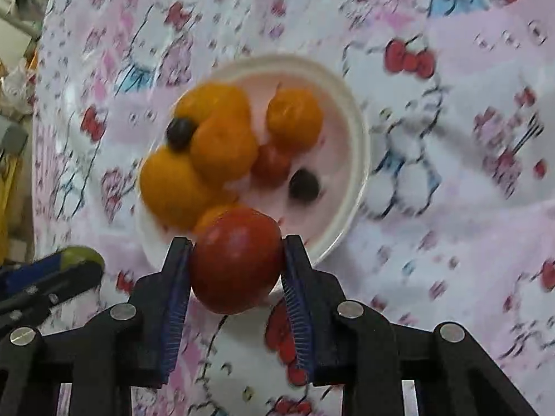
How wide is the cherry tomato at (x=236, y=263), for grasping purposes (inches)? 1.2 in
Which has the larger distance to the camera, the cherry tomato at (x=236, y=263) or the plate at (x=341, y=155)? the plate
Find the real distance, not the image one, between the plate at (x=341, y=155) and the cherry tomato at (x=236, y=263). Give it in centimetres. 14.0 cm
